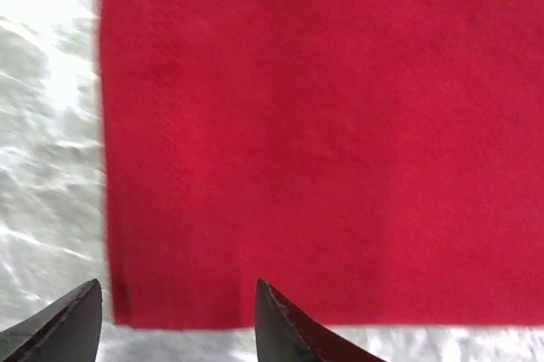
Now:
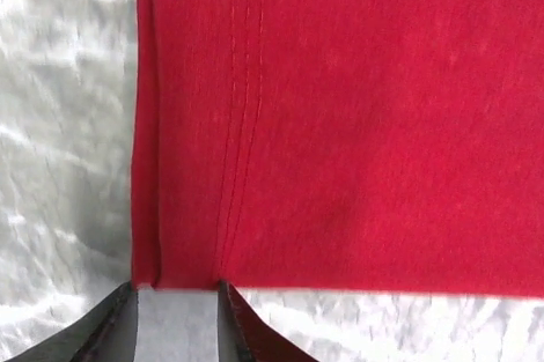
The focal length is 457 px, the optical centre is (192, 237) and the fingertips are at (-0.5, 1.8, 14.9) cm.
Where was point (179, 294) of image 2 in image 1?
[159, 338]
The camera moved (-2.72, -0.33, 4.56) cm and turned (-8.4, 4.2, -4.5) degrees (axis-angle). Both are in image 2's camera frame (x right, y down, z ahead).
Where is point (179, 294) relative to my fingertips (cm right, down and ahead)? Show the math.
In image 1: (159, 338)
Lens distortion: small
With the camera's turn undone = (159, 338) rotated by (8.4, -4.2, 4.5) degrees = (121, 266)
Shift in x = 121 - 179 = -58 px
Pixels from centre = 121 - 192 = -71 px
Depth = (focal length × move right - pixels from centre × move ahead) / shift = (457 × (-2.72) - (-71) × 4.56) / (-58) = (-1243.04 - (-323.76)) / (-58) = -919.28 / (-58) = 15.8 cm
Right of the camera = (x - centre x) × depth / focal length = (179 - 192) × 15.8 / 457 = -0.4 cm
Down from the camera = (y - centre y) × depth / focal length = (294 - 237) × 15.8 / 457 = 2.0 cm
Offset = (right, down, depth) - fingertips = (-0.4, 2.0, 15.8) - (-0.5, 1.8, 14.9) = (0.1, 0.2, 0.9) cm
Between the fingers? yes
